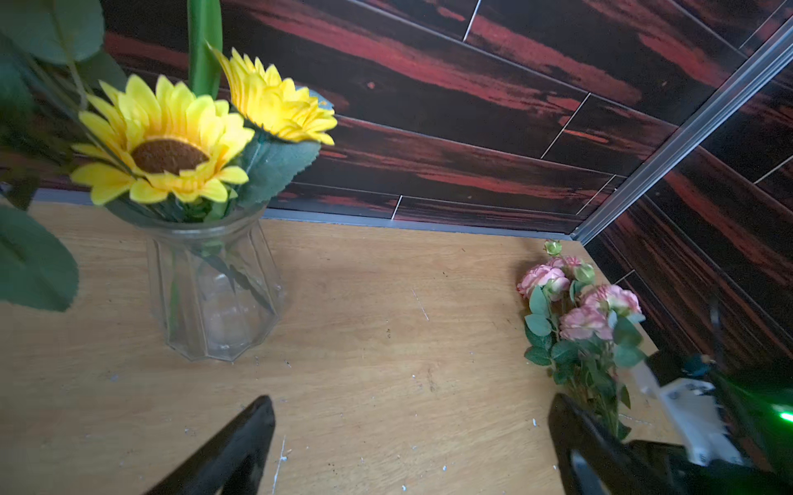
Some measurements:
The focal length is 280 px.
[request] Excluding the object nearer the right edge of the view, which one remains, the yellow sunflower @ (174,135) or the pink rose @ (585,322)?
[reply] The yellow sunflower.
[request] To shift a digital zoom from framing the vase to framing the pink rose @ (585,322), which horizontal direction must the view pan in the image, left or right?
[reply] Right.
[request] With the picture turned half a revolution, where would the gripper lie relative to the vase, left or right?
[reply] Left.
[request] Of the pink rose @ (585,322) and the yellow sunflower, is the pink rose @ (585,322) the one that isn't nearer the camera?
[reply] Yes.
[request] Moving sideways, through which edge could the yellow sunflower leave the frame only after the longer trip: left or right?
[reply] Right.
